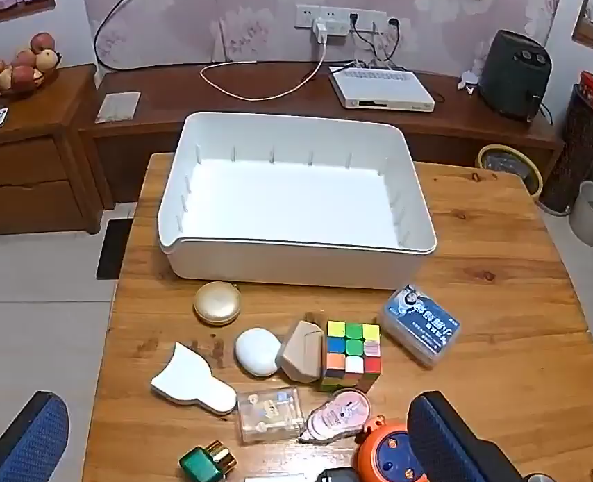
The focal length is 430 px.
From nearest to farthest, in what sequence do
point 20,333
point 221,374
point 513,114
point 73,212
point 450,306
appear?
point 221,374, point 450,306, point 20,333, point 73,212, point 513,114

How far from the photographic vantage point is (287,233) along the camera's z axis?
1.836 feet

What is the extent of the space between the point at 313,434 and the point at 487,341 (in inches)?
9.98

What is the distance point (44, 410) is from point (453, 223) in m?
0.607

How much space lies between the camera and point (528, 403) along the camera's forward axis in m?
0.431

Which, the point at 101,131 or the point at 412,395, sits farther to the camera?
the point at 101,131

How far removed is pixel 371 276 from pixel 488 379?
7.47 inches

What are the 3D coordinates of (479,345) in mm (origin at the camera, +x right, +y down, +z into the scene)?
(228, 122, 479)

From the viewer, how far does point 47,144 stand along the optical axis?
3.431 feet

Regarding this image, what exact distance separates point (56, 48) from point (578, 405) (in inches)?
64.74

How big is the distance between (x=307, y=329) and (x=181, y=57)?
132.3 cm

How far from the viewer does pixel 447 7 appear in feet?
4.446

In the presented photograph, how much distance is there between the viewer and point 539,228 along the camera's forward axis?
633 mm

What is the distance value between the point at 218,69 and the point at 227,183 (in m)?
0.990

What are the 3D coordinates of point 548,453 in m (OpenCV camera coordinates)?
(0.306, 0.234, 0.390)

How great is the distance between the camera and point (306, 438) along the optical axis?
379mm

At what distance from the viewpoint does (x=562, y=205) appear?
1614mm

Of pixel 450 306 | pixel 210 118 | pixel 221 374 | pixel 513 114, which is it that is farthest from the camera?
pixel 513 114

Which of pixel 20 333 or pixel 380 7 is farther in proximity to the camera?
pixel 380 7

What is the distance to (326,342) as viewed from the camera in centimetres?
40.9

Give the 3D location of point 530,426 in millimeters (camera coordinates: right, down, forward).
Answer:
(282, 206, 412)

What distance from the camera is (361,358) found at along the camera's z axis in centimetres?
39.6
